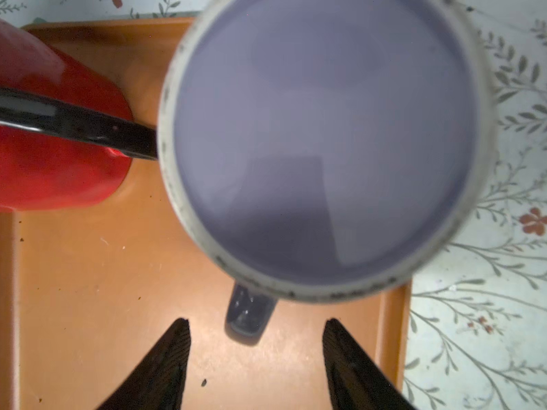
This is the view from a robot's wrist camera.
[request] Pulled directly away from the camera, would the red mug at (10, 167) lead the way ahead of the glossy lavender ceramic mug at (327, 135)?
[reply] yes
[request] Splitting the image with a vertical line between the red mug at (10, 167) and the glossy lavender ceramic mug at (327, 135), is the glossy lavender ceramic mug at (327, 135) in the left or right part?
[reply] right
[request] If a detector's box for the red mug at (10, 167) landed squarely on the glossy lavender ceramic mug at (327, 135), is the box displaced to the left or right of where it belongs?
[reply] right
[request] Suppose both were swapped for identical balls at the same spots. Which ball would appear tinier, the red mug at (10, 167) or the glossy lavender ceramic mug at (327, 135)?
[reply] the red mug
